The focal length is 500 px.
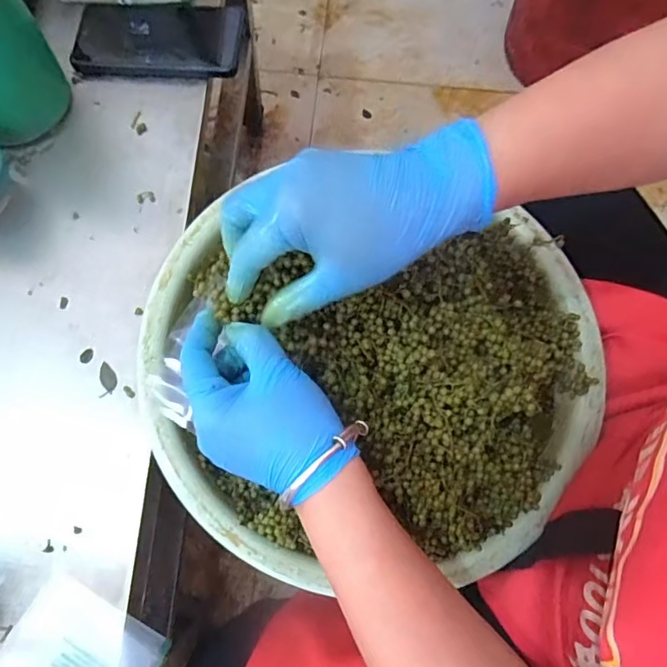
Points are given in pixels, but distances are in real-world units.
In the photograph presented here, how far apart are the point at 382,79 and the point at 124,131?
754 mm

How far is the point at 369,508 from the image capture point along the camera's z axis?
0.265 m

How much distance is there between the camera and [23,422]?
1.309 feet

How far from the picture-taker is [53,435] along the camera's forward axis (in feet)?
1.303

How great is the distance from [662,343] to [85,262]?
50.5cm

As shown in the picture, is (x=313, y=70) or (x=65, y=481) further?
(x=313, y=70)

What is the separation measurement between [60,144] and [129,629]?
1.460 ft

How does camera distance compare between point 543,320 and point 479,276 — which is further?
point 543,320

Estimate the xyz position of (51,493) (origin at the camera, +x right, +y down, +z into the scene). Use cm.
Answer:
(-23.2, 13.2, 37.8)

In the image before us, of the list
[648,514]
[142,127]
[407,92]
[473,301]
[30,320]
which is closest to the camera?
[648,514]

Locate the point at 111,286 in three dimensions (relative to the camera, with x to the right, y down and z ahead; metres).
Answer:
(-0.200, -0.038, 0.443)

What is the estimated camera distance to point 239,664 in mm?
449

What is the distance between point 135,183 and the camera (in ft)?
1.589

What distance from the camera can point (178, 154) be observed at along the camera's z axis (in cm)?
49.1

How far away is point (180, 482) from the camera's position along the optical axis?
375mm

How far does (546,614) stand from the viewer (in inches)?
13.60

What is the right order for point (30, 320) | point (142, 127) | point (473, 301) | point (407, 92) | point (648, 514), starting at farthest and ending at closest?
point (407, 92)
point (142, 127)
point (30, 320)
point (473, 301)
point (648, 514)

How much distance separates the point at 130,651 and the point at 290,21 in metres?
1.209

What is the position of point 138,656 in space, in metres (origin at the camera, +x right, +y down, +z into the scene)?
(-0.149, 0.246, 0.340)

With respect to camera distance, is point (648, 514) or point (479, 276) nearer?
point (648, 514)

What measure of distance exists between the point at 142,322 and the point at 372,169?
0.246 meters

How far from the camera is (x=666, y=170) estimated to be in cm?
32.3
